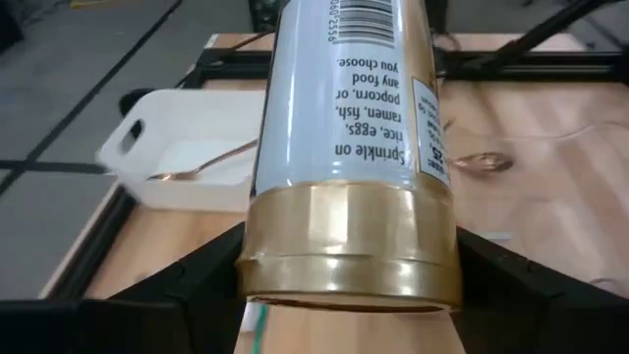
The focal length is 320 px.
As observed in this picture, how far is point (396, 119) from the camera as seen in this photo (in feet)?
0.268

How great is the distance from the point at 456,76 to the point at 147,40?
9.685 feet

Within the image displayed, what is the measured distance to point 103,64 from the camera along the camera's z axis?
8.117ft

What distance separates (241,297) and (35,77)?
127.57 inches

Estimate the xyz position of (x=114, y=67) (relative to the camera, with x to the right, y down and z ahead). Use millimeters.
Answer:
(-1561, -871, 2433)

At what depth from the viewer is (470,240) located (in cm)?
8.7

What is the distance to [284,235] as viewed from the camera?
73mm

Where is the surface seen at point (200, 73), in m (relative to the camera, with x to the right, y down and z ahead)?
(-0.210, -0.193, 0.571)

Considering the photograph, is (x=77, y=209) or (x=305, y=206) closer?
(x=305, y=206)

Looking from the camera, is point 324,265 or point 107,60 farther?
point 107,60

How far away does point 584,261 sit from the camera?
12.52 inches

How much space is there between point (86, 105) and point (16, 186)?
70.7 cm

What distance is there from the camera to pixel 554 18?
473mm

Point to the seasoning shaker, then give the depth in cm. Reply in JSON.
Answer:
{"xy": [343, 147], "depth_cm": 7.7}

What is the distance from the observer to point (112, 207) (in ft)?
1.215

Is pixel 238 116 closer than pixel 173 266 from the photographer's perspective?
No

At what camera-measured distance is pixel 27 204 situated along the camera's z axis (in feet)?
5.046

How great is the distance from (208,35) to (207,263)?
3.070 metres
